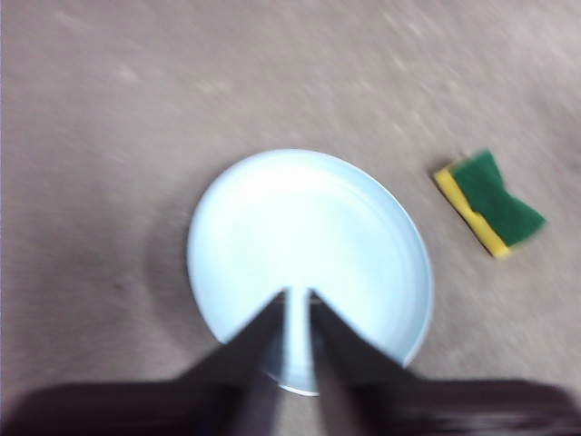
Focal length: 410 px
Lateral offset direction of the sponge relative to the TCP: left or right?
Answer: To bring the tool in line with the sponge, nudge it right.
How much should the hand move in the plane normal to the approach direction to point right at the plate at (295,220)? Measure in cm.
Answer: To center the plate at (295,220) on the tool axis, the gripper moves 0.2 cm left and 5.5 cm down.
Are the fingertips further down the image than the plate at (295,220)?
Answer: Yes.
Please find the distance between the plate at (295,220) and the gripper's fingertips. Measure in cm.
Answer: Straight-line range from the fingertips to the plate: 22.7 cm.
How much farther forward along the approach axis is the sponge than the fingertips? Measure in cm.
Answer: The remaining forward travel before the fingers are even with the sponge is 27.0 cm.
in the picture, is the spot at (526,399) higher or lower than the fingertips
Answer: In the picture, the spot at (526,399) appears lower than the fingertips.
